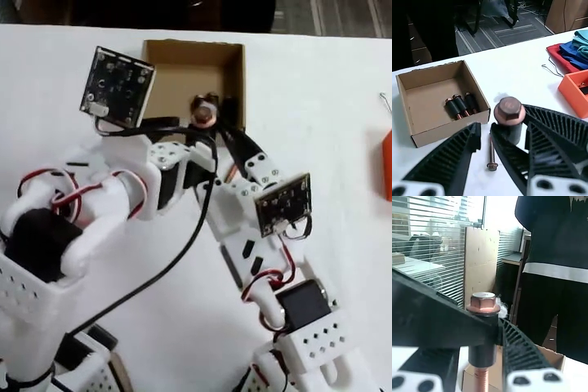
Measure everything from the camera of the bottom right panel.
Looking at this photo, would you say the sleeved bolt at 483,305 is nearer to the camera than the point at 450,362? No.
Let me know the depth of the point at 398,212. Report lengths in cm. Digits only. 83.6
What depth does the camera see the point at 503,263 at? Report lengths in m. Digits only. 1.729
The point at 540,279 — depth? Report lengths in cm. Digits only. 80.1
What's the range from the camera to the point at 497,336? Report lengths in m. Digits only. 0.137
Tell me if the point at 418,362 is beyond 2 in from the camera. Yes.
